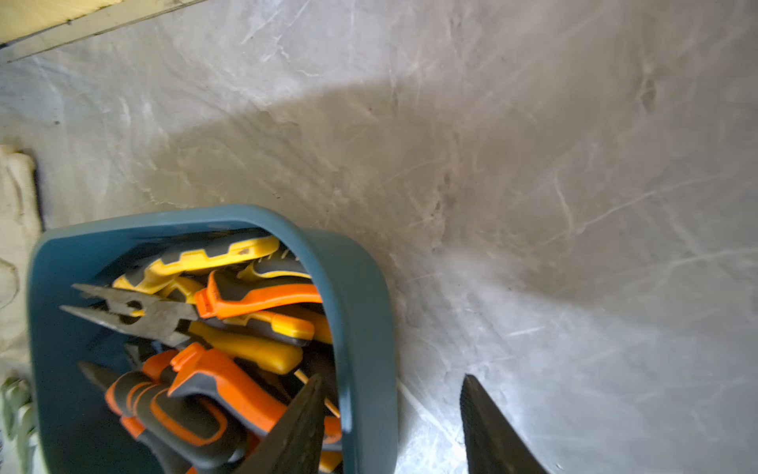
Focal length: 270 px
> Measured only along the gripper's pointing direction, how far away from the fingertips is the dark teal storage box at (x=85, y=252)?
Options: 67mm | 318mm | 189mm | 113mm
67mm
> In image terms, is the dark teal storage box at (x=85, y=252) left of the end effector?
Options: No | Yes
Yes
